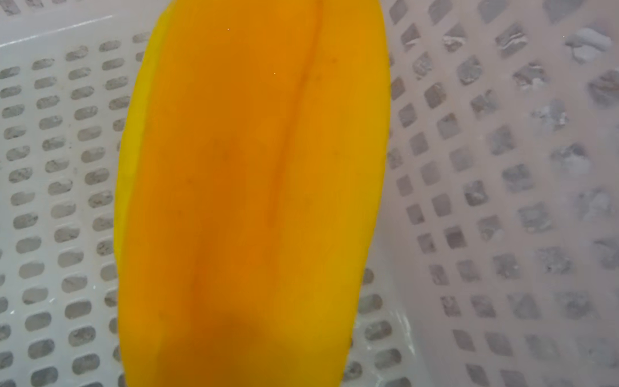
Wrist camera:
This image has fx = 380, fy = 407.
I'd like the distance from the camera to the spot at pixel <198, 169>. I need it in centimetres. 6.3 cm.
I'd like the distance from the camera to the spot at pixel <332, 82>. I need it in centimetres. 6.9 cm.
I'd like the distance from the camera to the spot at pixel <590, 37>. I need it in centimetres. 9.5 cm.
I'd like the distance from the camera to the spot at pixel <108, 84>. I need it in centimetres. 15.9 cm.
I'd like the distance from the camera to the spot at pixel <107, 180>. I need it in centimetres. 15.1 cm.
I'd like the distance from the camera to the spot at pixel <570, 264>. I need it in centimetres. 11.2 cm.
